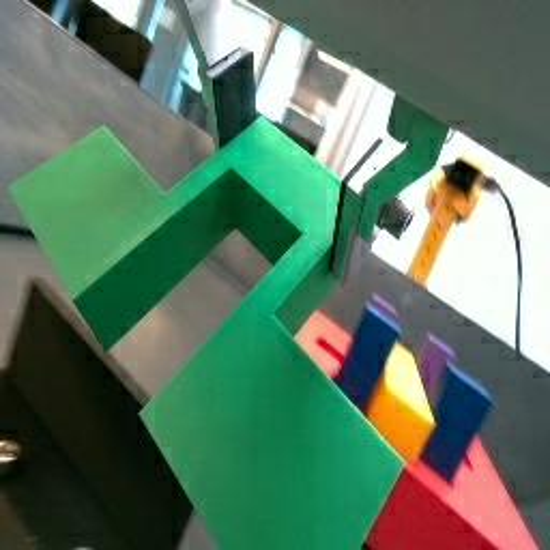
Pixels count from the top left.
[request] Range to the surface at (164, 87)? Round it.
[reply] approx. 115 inches
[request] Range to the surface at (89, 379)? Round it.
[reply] approx. 6 inches
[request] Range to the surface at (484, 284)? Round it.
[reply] approx. 48 inches
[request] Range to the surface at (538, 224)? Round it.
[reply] approx. 40 inches
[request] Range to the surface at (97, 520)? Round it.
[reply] approx. 6 inches
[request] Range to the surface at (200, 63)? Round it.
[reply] approx. 5 inches
